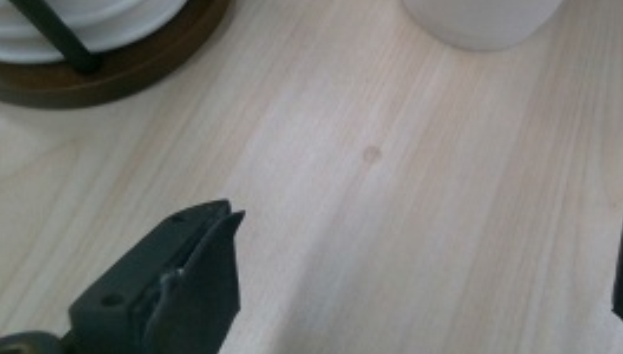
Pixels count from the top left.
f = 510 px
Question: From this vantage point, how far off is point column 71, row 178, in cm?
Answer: About 16.9 cm.

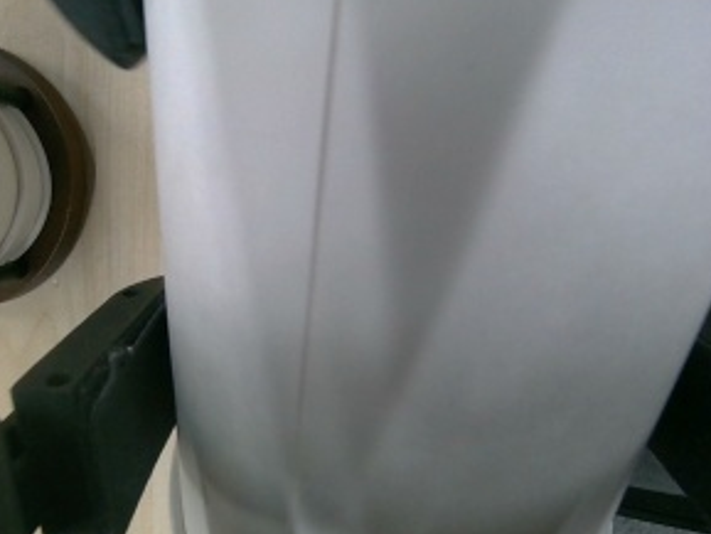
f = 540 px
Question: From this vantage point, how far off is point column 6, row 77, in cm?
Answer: About 19.5 cm.

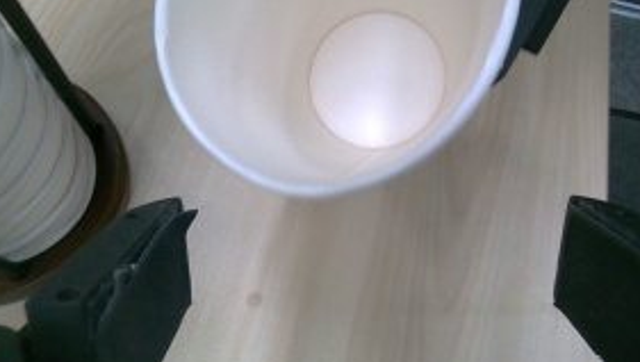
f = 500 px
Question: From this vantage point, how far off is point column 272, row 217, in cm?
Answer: About 22.3 cm.

